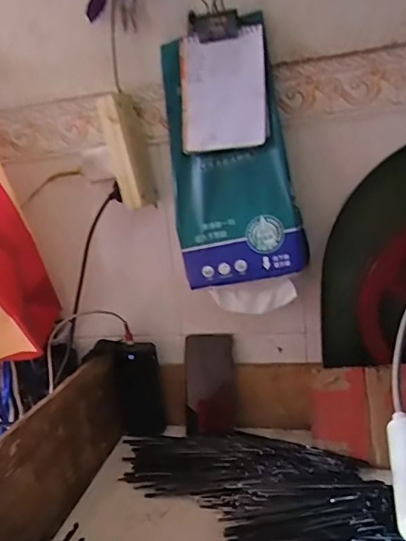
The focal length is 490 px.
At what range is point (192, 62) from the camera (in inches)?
25.30

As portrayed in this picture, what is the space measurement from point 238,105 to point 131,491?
20.50 inches

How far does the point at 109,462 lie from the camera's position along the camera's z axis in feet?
2.300

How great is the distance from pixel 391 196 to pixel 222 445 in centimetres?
40.0

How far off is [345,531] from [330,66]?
53.2 cm

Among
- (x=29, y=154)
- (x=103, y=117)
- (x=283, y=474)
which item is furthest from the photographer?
(x=29, y=154)

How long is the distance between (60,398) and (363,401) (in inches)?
15.74

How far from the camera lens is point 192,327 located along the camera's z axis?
0.798 metres

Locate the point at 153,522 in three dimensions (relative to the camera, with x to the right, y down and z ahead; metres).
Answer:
(-0.060, 0.307, 0.571)

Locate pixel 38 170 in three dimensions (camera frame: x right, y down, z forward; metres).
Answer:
(-0.253, -0.152, 0.749)

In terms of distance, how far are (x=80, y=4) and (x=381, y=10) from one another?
1.242 feet

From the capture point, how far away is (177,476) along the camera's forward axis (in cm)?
64.4

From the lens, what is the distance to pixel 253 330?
2.482 feet

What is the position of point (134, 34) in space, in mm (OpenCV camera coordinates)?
(-91, -310, 667)

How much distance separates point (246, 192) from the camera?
2.088 ft

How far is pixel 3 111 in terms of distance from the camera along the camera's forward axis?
0.732 m

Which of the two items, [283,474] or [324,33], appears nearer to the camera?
[283,474]

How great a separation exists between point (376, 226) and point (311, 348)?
208mm

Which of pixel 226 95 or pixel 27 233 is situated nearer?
pixel 226 95

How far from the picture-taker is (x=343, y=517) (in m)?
0.514

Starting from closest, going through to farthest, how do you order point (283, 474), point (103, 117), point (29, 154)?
point (283, 474)
point (103, 117)
point (29, 154)

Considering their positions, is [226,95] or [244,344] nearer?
[226,95]

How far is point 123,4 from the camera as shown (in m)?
0.657
